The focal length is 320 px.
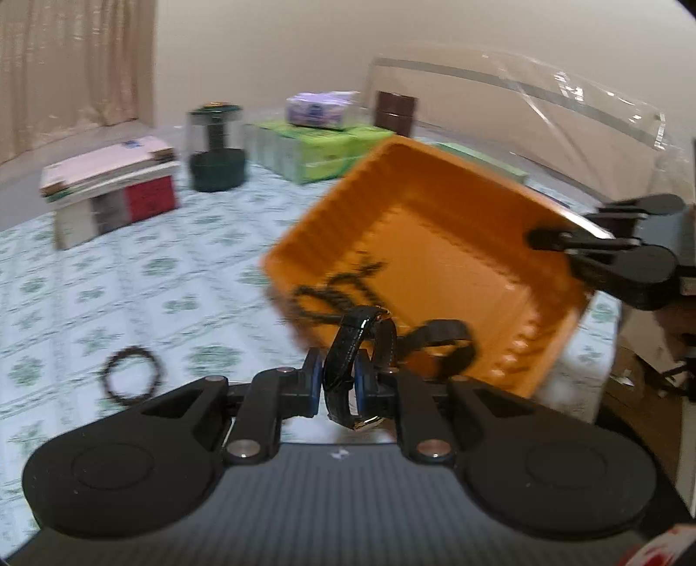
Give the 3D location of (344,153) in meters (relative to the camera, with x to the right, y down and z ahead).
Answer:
(0.009, -0.245, 0.616)

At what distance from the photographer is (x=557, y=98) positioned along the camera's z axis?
975 millimetres

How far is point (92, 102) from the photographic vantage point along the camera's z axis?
125.1 cm

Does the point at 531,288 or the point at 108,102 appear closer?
the point at 531,288

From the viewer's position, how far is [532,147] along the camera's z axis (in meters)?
1.135

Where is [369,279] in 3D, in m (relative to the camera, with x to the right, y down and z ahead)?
(0.029, 0.003, 0.330)

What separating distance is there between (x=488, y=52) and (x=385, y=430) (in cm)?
160.8

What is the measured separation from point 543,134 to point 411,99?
78.1 cm

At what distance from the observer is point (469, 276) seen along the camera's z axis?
0.282 m

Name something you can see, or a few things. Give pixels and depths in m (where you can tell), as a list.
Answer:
- black leather watch (355, 348): 0.132 m
- tilted orange tray (435, 209): 0.327 m
- dark bead bracelet (133, 381)

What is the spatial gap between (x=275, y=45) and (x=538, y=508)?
63.76 inches

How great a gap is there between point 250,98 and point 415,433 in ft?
4.973

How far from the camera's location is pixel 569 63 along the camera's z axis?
0.882 metres

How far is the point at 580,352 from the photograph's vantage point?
281mm

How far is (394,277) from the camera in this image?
31.8 centimetres

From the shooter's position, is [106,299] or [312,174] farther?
[312,174]

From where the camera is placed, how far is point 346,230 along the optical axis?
0.346 m

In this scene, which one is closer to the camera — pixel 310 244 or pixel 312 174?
pixel 310 244
